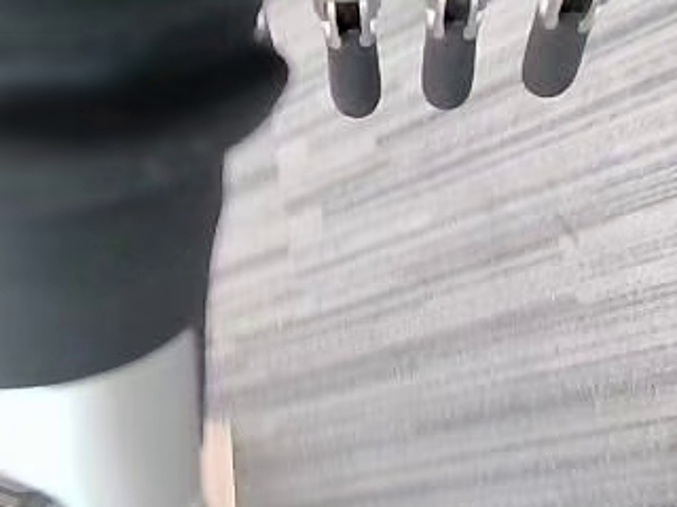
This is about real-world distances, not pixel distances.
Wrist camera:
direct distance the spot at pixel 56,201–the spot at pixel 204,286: 2.5 centimetres
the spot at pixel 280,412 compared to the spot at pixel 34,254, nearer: the spot at pixel 34,254
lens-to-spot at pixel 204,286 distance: 8.4 centimetres
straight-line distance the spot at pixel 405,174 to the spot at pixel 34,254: 71.7 centimetres
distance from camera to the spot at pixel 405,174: 76.9 centimetres
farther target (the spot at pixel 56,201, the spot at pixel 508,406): the spot at pixel 508,406
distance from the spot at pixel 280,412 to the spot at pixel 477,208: 31.9 centimetres
